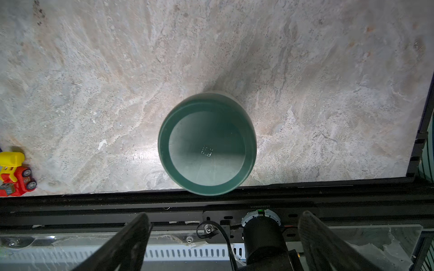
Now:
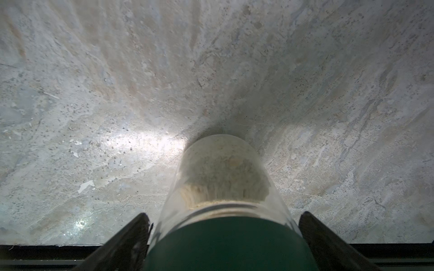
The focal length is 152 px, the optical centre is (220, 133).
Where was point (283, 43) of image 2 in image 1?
[205, 22]
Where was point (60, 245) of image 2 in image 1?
[91, 193]
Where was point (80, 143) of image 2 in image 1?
[95, 113]
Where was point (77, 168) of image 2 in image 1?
[95, 131]
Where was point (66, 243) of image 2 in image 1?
[95, 191]
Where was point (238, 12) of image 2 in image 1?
[172, 10]
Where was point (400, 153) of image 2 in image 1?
[328, 87]
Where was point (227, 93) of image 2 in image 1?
[177, 63]
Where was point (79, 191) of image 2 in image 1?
[98, 148]
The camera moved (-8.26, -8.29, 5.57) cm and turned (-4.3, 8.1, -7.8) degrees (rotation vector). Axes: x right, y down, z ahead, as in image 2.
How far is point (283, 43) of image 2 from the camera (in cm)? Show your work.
In image 1: (205, 22)
Lens distortion: small, but non-square pixels can throw off triangulation
Depth ≈ 13.1 cm
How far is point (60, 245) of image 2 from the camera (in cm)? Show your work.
In image 1: (91, 193)
Lens distortion: small, but non-square pixels can throw off triangulation
Depth ≈ 18.7 cm
